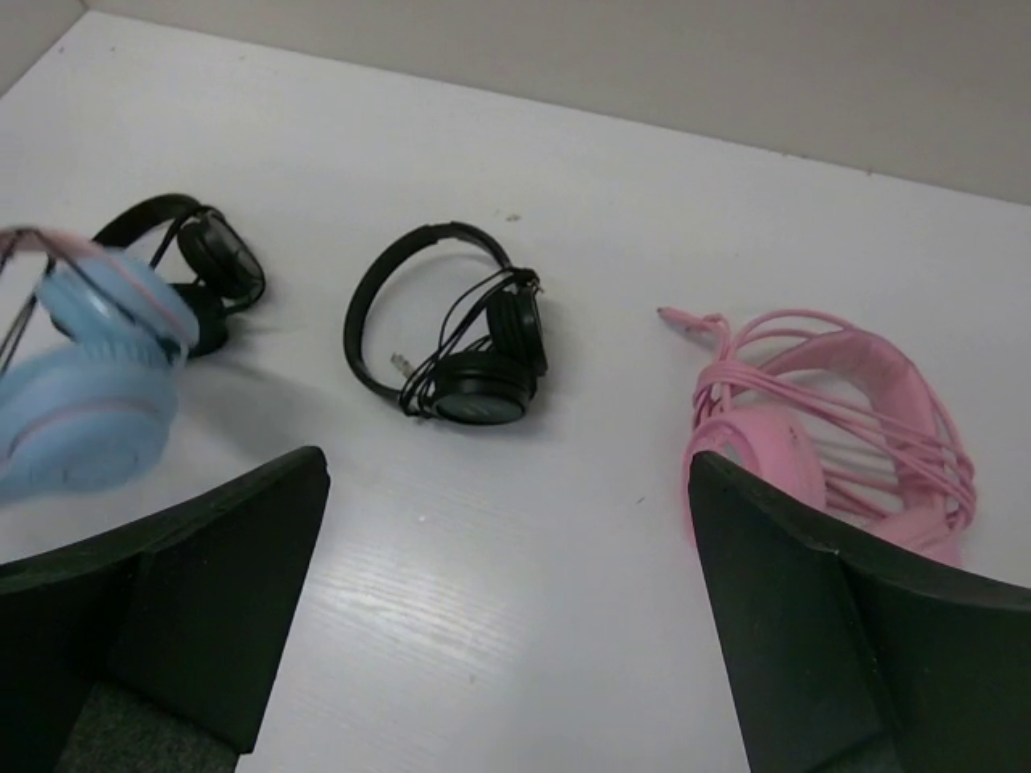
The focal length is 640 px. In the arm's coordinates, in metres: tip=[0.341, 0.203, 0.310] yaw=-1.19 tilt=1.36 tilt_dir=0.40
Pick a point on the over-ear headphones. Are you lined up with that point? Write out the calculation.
Over-ear headphones: at (87, 409)
Spot straight below the gripper: (554, 624)
Gap right in the image ≈ -0.222 m
Gap up in the image ≈ 0.077 m
Image right, in the arm's axes = (cos(yaw), sin(yaw)) = (cos(-1.19), sin(-1.19)) = (0.372, -0.928)
Image up, in the arm's axes = (-sin(yaw), cos(yaw)) = (0.928, 0.372)
Move = gap right · image right + gap up · image up = -0.222 · (0.372, -0.928) + 0.077 · (0.928, 0.372) = (-0.011, 0.235) m
Goal = tip + move = (0.341, 0.203) + (-0.011, 0.235) = (0.330, 0.438) m
Distance to move = √((-0.011)² + 0.235²) = 0.235 m
Lined up (within 0.02 m)? 0.235 ≥ 0.02, so no
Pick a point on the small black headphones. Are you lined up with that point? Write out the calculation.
Small black headphones: at (485, 382)
Spot straight below the gripper: (554, 624)
Gap right in the image ≈ -0.041 m
Gap up in the image ≈ 0.140 m
Image right, in the arm's axes = (cos(yaw), sin(yaw)) = (cos(-1.19), sin(-1.19)) = (0.372, -0.928)
Image up, in the arm's axes = (-sin(yaw), cos(yaw)) = (0.928, 0.372)
Move = gap right · image right + gap up · image up = -0.041 · (0.372, -0.928) + 0.140 · (0.928, 0.372) = (0.115, 0.090) m
Goal = tip + move = (0.341, 0.203) + (0.115, 0.090) = (0.456, 0.293) m
Distance to move = √(0.115² + 0.090²) = 0.146 m
Lined up (within 0.02 m)? 0.146 ≥ 0.02, so no
